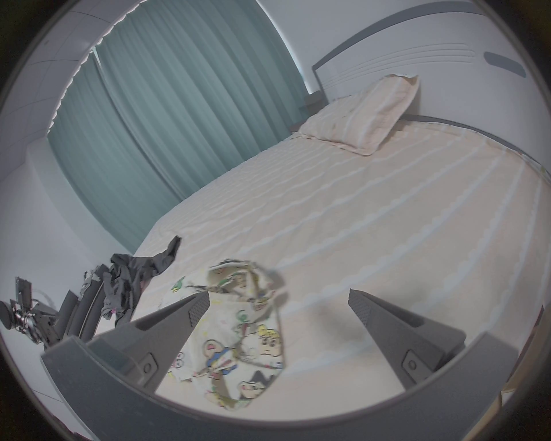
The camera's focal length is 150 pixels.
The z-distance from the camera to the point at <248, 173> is 0.81 m.
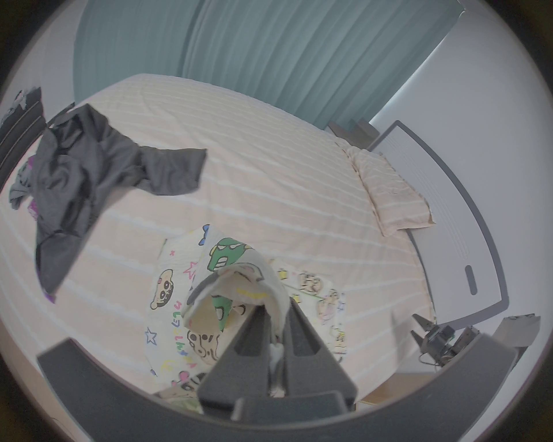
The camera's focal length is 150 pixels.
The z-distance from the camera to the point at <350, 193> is 0.62 m.
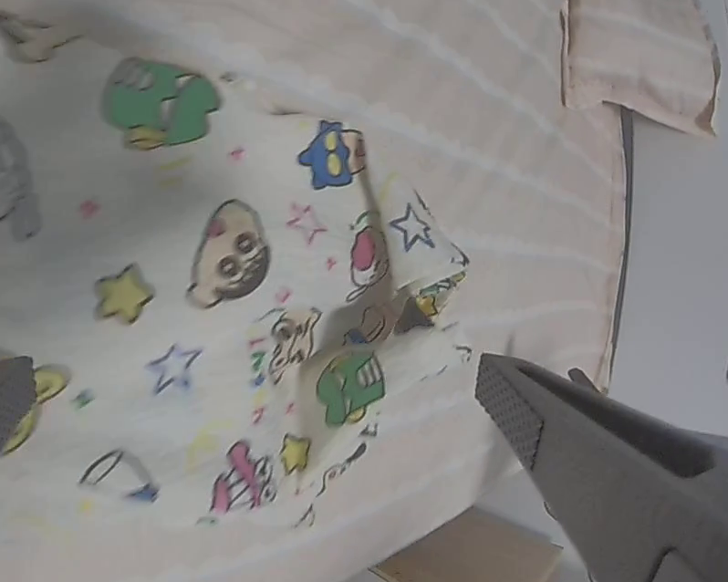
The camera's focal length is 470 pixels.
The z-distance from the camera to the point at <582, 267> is 0.78 m.
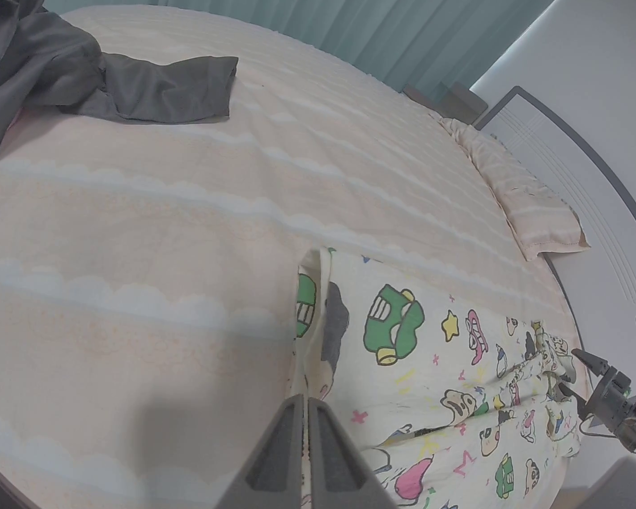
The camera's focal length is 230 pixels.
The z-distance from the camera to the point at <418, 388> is 0.12 m.
